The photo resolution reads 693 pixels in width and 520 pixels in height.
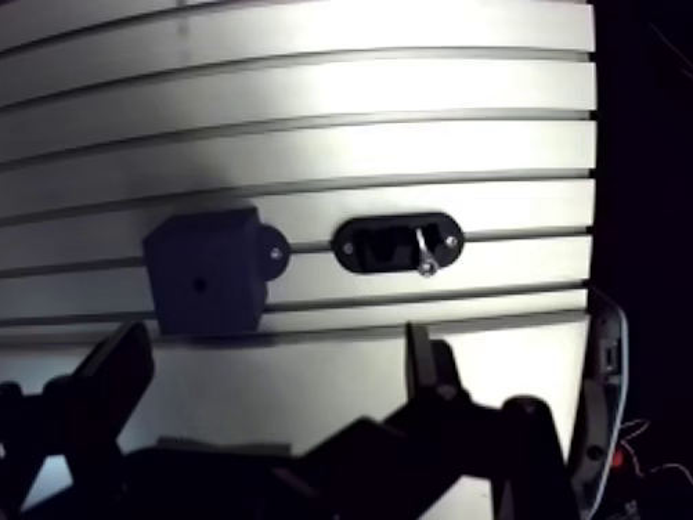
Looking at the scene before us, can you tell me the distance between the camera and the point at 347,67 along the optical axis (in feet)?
1.261

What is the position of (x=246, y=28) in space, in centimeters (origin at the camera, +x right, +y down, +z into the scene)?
(-7.7, -17.7, 37.4)

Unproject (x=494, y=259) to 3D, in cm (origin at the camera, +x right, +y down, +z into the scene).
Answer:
(12.4, -0.1, 43.3)

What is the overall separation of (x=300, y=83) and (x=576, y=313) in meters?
0.307

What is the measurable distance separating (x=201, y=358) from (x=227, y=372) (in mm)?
26

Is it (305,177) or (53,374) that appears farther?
(53,374)

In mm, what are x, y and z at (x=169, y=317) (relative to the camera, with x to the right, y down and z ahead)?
(-128, 41, 368)

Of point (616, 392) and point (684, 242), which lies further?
point (684, 242)

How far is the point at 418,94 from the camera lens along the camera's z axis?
15.39 inches

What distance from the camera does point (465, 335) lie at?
17.46 inches

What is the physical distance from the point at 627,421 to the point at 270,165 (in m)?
1.718

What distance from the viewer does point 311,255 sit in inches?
16.92

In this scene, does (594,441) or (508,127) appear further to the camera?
(594,441)

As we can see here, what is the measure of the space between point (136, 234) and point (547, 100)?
355 millimetres

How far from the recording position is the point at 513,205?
41.9 centimetres

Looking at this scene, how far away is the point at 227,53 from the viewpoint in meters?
0.379

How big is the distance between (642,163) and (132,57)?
1.422 meters

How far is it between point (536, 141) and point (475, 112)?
0.055m

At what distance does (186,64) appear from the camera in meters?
0.381

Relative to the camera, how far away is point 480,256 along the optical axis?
0.432 m

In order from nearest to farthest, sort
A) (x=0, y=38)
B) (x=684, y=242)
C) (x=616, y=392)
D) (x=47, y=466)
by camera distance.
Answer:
(x=0, y=38) < (x=616, y=392) < (x=47, y=466) < (x=684, y=242)

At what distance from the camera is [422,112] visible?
402 millimetres

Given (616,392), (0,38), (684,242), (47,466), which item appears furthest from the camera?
(684,242)
